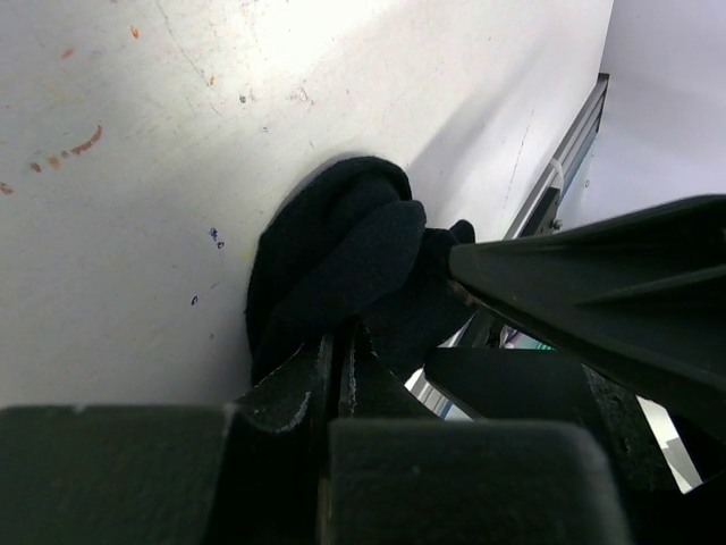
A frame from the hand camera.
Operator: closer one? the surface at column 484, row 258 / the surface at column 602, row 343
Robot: It looks like the surface at column 602, row 343 is nearer.
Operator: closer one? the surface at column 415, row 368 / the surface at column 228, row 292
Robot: It looks like the surface at column 228, row 292 is nearer.
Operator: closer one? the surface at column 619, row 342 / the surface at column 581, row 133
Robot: It looks like the surface at column 619, row 342 is nearer.
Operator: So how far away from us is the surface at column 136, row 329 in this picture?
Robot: It's roughly 98 millimeters from the lens.
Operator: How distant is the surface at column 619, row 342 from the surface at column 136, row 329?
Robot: Straight line: 110 millimeters.
